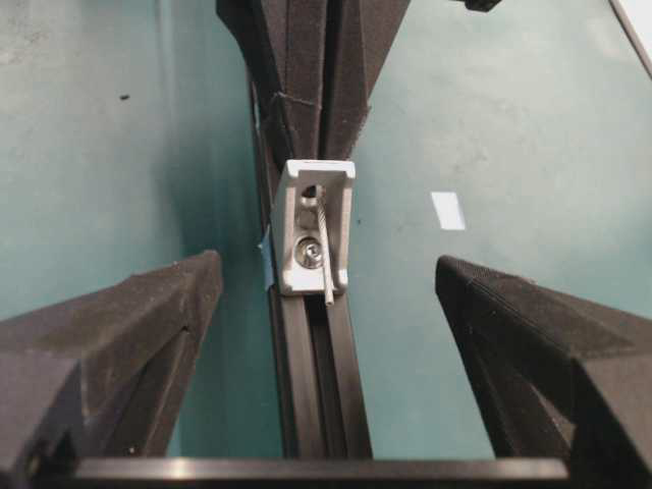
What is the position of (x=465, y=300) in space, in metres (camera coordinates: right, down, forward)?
(0.034, 0.014, 0.147)

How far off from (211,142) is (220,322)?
0.076 metres

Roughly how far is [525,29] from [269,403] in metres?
0.238

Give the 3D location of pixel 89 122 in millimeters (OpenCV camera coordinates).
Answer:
(-85, -45, 245)

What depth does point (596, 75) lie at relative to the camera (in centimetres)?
32.1

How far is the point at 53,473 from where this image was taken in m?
0.083

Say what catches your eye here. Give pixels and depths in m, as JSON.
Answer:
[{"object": "black rail", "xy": [311, 387], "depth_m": 0.171}]

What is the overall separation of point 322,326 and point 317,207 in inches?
1.35

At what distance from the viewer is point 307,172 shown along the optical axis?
0.571 ft

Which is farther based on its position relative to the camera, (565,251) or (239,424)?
(565,251)

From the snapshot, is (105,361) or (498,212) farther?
(498,212)

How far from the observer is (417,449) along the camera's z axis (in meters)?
0.205

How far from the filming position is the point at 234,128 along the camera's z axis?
25.7 cm

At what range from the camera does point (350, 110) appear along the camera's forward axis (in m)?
0.179

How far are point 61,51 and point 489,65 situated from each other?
192 millimetres

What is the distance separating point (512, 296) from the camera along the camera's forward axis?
0.408 feet

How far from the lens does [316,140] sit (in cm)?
17.9

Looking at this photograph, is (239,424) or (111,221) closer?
(239,424)
